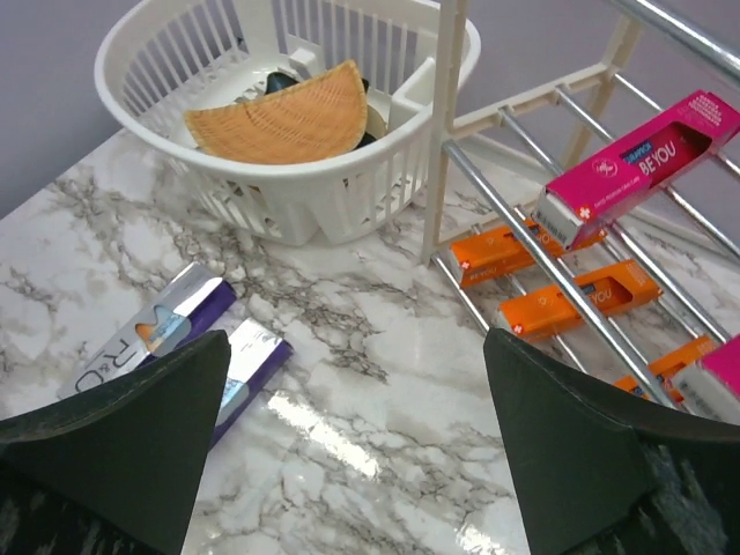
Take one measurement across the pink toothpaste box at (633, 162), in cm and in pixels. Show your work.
Real span ≈ 4.4 cm
Edges: (618, 139), (654, 192)
Span in the image = √((654 − 618)² + (192 − 139)²) = 64 px
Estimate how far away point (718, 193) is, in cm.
50.1
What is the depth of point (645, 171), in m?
0.30
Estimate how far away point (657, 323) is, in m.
0.48
